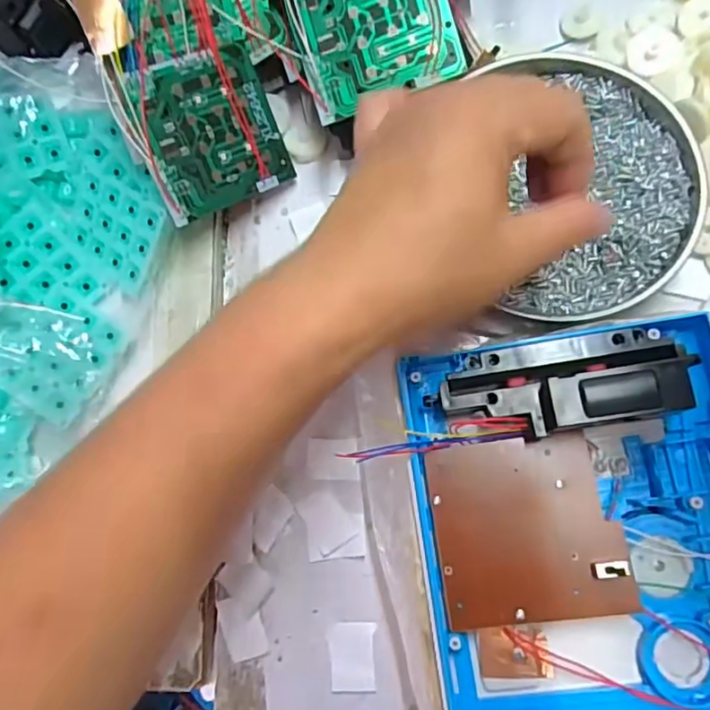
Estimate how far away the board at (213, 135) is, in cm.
30.0
